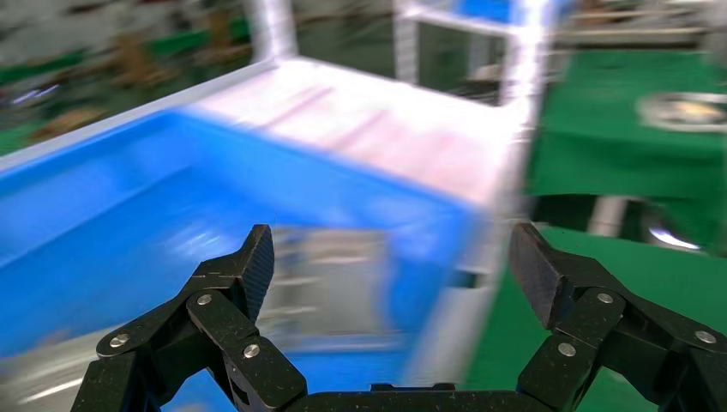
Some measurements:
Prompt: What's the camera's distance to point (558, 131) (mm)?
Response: Around 1222 mm.

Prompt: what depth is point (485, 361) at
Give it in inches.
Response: Around 21.9 in.

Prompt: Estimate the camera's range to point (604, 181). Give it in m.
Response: Around 1.236 m.

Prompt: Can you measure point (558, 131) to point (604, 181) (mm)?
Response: Around 231 mm.

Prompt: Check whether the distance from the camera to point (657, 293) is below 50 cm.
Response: No.

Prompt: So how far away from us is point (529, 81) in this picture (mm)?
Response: Around 683 mm.

